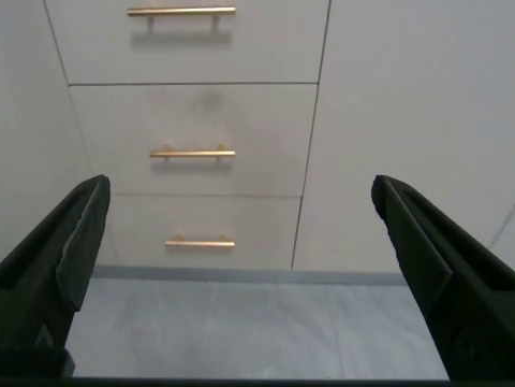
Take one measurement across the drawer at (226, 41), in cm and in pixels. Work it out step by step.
Physical span ≈ 42.5 cm
Edges: (57, 41), (322, 41)
Apparent span = 322 - 57 = 265 px
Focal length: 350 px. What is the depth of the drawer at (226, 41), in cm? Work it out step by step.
Distance = focal length · physical span / apparent span = 350 · 42.5 / 265 = 56.1 cm
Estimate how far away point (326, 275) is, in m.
0.902
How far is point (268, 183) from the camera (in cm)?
72.8
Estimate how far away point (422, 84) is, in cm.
59.7
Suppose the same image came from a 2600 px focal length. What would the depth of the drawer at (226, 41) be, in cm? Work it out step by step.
Distance = focal length · physical span / apparent span = 2600 · 42.5 / 265 = 417.0 cm
